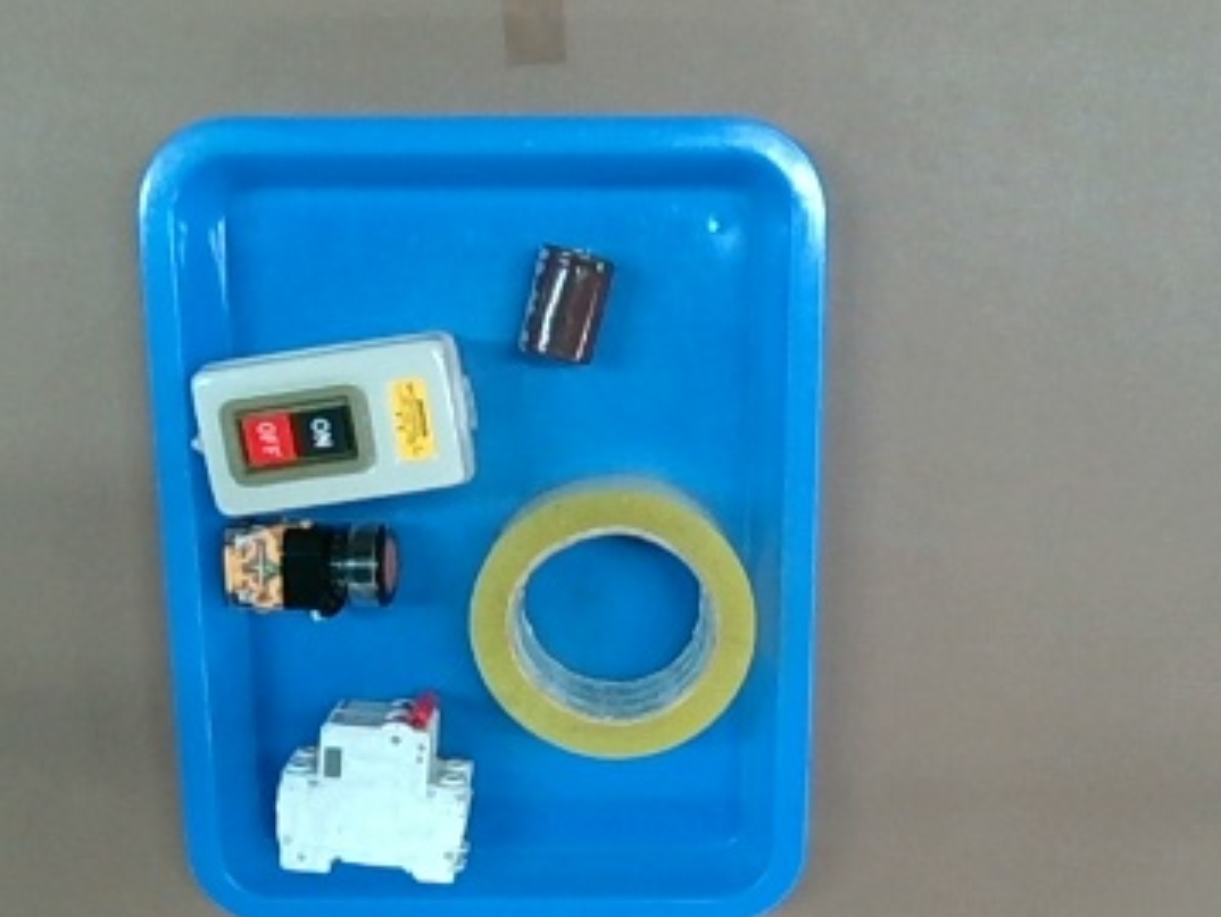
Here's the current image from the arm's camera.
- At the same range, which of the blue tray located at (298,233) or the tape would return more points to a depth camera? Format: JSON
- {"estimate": "the blue tray"}
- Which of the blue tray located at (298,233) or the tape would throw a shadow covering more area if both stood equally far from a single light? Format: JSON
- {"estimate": "the blue tray"}
